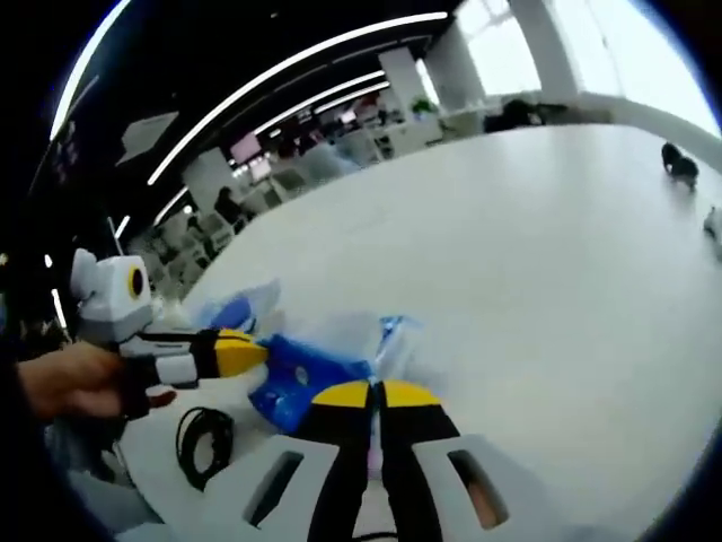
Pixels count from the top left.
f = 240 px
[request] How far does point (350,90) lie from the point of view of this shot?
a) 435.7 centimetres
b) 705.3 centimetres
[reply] a)
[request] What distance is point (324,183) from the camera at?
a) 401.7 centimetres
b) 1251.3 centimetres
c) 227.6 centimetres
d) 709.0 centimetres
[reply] c)
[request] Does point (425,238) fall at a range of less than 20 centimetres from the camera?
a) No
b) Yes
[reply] a)
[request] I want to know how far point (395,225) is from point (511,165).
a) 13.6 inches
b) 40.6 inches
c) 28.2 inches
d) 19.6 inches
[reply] a)
